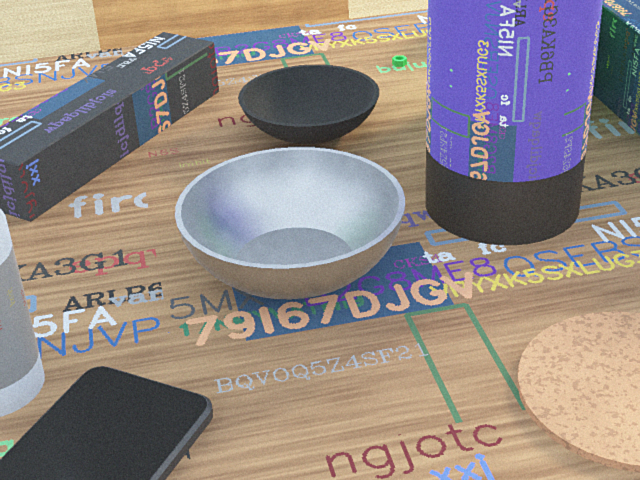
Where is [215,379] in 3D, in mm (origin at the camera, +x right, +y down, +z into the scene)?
(-49, 65, 486)

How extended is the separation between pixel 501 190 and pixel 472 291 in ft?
0.187

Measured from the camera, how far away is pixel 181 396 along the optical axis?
0.465m

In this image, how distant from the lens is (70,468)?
43.1 cm

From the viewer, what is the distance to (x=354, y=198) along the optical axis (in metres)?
0.577

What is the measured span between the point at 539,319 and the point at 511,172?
8.0 centimetres

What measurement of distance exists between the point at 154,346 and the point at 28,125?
0.635 ft

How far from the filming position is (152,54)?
2.324ft

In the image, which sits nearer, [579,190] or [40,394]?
[40,394]

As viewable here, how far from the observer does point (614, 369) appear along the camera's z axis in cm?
47.4

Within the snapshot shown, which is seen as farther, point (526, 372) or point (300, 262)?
point (300, 262)

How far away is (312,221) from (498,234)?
103 mm

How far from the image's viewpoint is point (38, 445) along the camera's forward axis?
1.455 feet

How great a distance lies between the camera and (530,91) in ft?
1.697

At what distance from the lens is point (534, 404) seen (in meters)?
0.457

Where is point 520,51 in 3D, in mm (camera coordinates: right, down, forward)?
(97, -91, 505)

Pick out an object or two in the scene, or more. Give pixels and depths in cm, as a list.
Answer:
- box (101,121): 64.0 cm

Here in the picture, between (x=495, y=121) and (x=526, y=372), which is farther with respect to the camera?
(x=495, y=121)
